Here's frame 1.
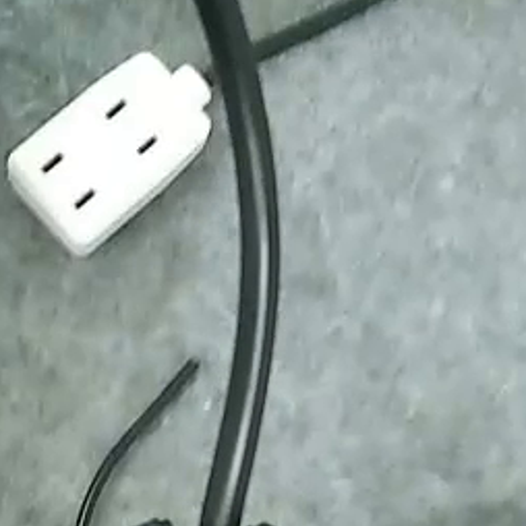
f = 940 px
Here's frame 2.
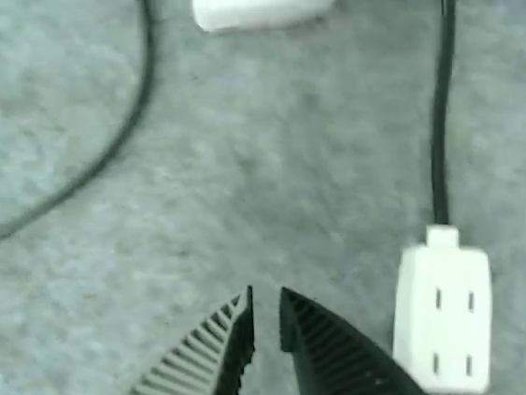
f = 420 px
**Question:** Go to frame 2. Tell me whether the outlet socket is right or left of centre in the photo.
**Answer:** right

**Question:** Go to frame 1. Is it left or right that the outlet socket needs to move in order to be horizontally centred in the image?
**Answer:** right

